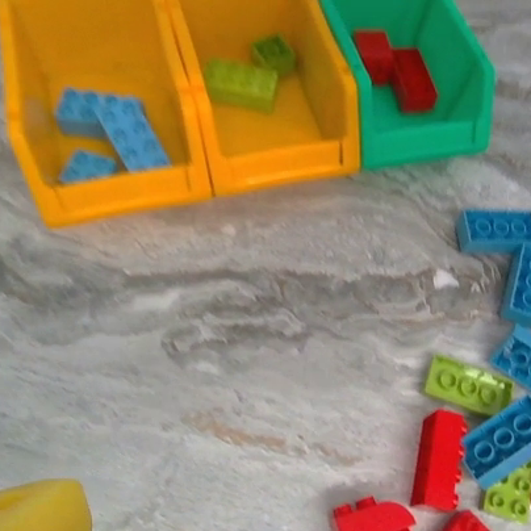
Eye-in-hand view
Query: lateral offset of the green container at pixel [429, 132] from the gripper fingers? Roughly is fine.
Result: 3 inches right to line up with the green container at pixel [429, 132].
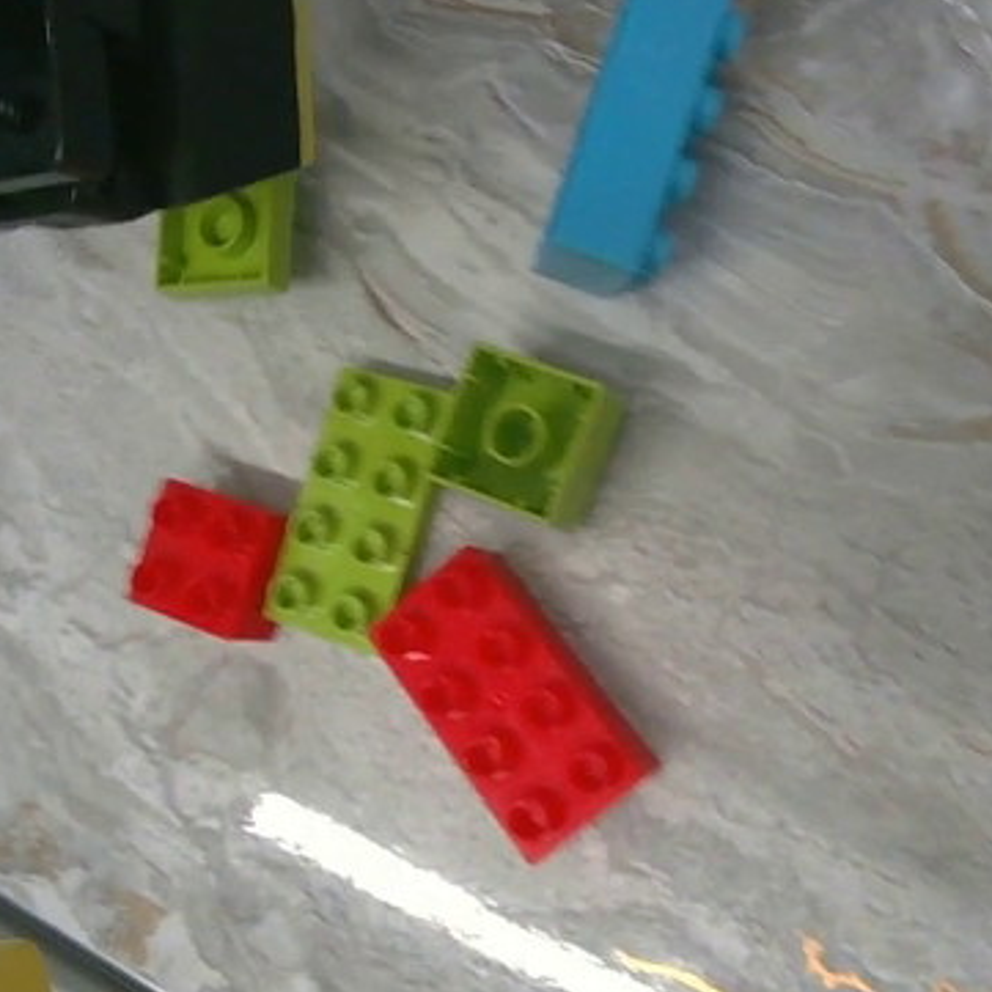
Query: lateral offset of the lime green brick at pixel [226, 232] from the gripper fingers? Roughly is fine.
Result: 3 inches left to line up with the lime green brick at pixel [226, 232].
